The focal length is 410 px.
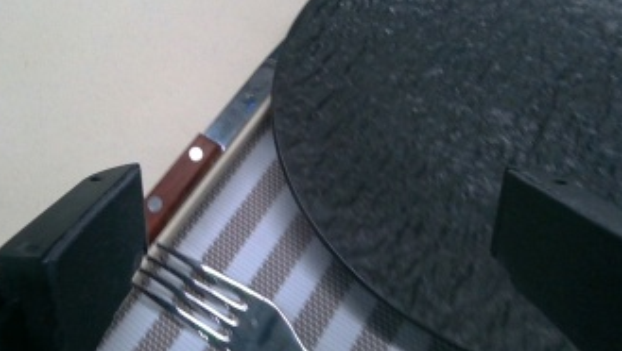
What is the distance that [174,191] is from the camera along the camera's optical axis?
0.547 ft

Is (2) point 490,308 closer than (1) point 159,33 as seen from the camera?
Yes

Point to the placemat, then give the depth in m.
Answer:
(259,216), 0.176 m

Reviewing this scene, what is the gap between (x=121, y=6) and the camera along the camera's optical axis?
225mm

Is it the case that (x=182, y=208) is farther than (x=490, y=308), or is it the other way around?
(x=182, y=208)

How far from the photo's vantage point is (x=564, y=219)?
79 mm

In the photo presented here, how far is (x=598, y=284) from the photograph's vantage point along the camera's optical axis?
0.073 meters

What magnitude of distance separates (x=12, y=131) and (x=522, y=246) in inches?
8.76

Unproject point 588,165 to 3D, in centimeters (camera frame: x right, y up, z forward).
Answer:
(11.0, 0.4, 17.1)

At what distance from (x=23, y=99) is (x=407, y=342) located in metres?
0.215

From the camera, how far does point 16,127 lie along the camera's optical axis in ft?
0.637

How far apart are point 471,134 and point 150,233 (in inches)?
5.46

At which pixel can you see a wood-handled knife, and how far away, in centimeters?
(193,163), 17.2 centimeters

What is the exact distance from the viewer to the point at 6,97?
20.2 cm

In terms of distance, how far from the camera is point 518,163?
17.2 cm

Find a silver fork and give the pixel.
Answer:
[231,308]

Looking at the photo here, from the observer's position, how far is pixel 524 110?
182 millimetres

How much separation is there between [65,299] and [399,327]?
0.126 metres

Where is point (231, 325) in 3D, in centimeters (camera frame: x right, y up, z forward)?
(-3.1, -5.7, 15.8)

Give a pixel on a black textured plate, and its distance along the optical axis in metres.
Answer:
(467, 74), 0.189 metres
